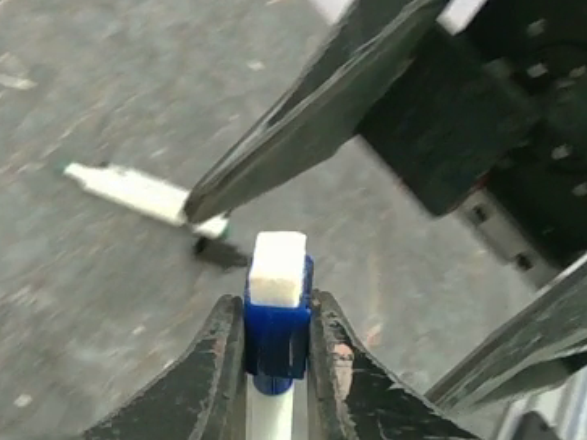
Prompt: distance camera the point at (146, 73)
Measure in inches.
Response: 18.6 in

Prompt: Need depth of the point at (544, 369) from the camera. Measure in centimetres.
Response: 18.6 cm

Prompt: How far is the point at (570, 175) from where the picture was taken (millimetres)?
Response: 197 mm

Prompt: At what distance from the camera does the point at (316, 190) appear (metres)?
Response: 0.524 m

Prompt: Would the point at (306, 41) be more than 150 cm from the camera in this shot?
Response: nope

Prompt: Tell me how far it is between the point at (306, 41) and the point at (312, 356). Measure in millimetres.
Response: 550 mm

